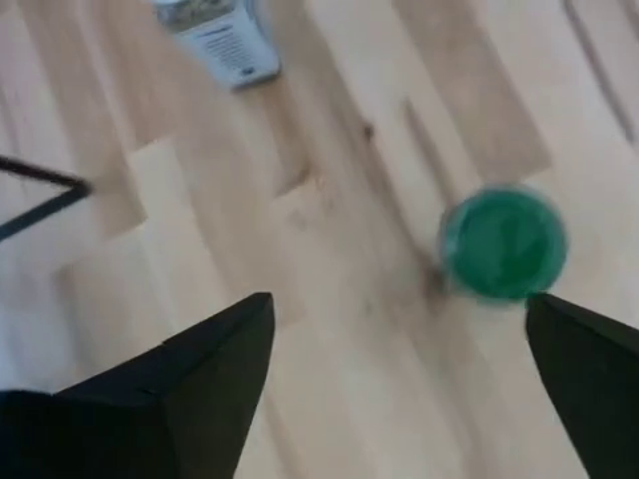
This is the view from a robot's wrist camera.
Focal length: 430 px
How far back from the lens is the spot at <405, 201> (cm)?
27.4
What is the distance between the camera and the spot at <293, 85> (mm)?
303
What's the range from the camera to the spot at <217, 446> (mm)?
78
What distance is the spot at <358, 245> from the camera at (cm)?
27.9
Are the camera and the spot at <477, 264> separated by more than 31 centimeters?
no
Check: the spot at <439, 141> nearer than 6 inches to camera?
no
